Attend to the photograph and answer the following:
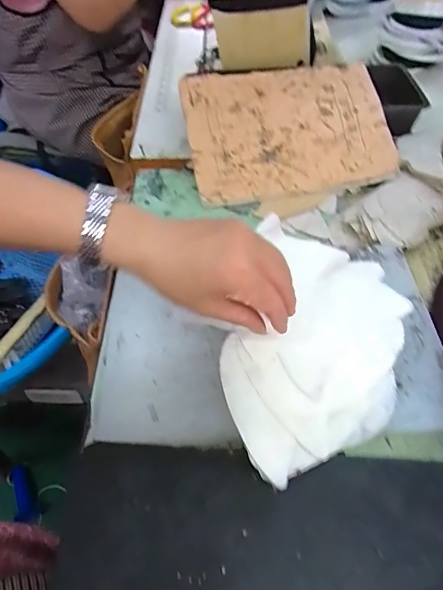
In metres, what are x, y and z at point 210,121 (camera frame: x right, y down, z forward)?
(-0.014, -0.216, 0.504)

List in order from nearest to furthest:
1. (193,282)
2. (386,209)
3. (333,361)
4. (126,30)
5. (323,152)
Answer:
(193,282), (333,361), (386,209), (323,152), (126,30)

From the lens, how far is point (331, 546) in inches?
10.47

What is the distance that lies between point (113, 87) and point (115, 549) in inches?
34.70

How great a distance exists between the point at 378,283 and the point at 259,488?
20.5 cm

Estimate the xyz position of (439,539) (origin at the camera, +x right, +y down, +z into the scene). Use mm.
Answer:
(145, 163, 270)

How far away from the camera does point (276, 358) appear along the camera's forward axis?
0.328 metres

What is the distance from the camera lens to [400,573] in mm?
260

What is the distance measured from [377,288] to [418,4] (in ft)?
1.648

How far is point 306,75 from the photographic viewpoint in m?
0.526

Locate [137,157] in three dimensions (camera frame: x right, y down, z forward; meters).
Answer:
(-0.116, -0.191, 0.560)

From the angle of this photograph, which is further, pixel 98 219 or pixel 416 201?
pixel 416 201

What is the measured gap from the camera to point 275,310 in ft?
0.908

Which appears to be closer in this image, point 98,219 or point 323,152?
point 98,219

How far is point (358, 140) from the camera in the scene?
1.658 feet

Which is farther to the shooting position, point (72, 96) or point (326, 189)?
point (72, 96)

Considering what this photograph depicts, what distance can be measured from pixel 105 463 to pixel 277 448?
0.122 meters

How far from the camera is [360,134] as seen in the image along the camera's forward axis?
1.663 ft

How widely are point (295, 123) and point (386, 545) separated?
0.448m

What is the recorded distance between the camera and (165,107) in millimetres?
640

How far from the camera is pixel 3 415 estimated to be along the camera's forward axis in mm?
906

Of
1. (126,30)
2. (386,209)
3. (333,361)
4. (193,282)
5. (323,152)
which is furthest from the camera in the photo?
(126,30)

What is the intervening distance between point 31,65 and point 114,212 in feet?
2.413
